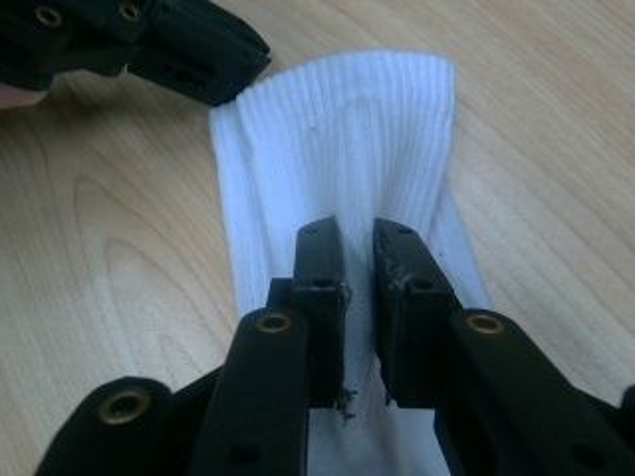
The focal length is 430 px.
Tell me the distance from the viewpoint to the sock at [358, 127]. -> Maybe 10.5 centimetres.
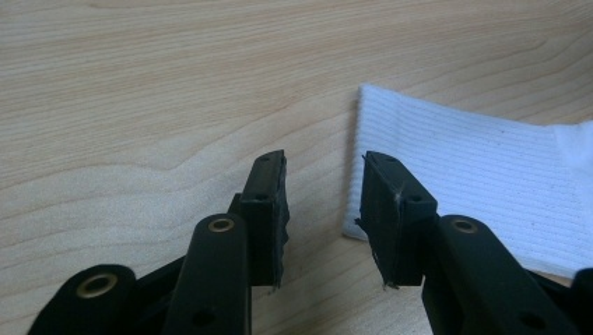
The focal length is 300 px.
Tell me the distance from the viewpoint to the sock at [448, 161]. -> Maybe 13.4 centimetres.
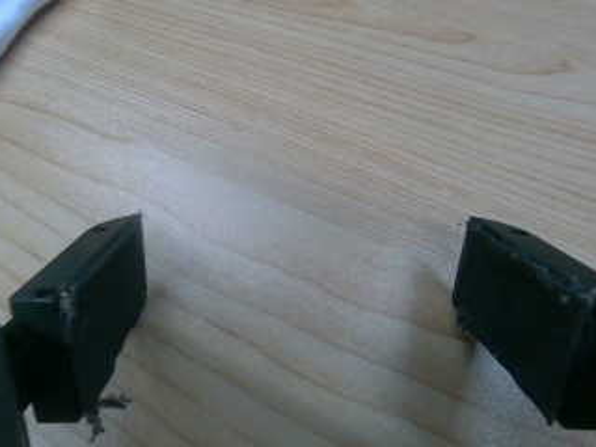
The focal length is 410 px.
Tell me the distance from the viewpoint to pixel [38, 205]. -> Maybe 10.9 centimetres.
